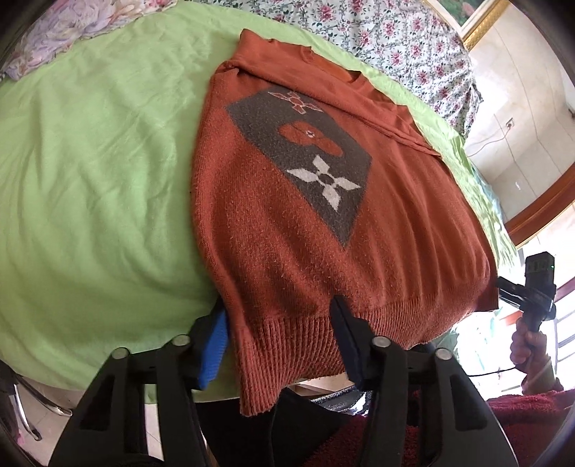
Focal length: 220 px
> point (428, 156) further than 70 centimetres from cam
No
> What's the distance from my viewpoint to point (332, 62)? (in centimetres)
41.1 centimetres
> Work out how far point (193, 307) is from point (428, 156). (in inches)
19.5 inches
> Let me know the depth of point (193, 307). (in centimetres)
11.4 centimetres
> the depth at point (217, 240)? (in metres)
0.124 metres
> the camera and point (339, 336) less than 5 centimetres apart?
No
